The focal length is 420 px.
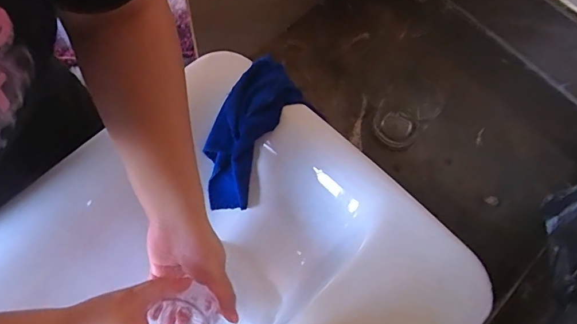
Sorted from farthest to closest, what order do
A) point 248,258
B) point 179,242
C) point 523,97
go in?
point 523,97, point 248,258, point 179,242

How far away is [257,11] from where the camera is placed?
845mm

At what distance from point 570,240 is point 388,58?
348 millimetres

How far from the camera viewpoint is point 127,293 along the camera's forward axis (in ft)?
1.28

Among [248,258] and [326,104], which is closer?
[248,258]

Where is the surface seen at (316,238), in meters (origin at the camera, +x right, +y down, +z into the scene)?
(0.034, 0.095, 0.525)

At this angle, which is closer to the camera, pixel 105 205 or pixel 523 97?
pixel 105 205

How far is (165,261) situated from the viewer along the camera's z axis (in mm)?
456

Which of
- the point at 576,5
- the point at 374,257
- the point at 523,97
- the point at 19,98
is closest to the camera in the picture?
the point at 19,98

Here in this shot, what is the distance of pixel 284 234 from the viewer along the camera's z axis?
0.54m

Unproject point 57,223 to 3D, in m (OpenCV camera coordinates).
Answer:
(-0.268, 0.072, 0.471)

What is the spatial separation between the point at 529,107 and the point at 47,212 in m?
0.72

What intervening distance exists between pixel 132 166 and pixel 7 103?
0.546 ft

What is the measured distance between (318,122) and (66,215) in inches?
12.46

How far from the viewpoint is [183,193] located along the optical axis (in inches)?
16.55

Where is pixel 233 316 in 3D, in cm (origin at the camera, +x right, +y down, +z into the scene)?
(-6.0, 16.6, 44.7)

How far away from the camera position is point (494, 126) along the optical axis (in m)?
0.74

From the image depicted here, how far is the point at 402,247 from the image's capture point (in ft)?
1.56

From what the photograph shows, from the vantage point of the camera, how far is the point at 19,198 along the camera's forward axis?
0.46m

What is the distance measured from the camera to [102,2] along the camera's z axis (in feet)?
1.12

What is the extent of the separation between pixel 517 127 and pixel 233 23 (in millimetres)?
558

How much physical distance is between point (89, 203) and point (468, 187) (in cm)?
51.2

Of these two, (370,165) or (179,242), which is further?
(370,165)
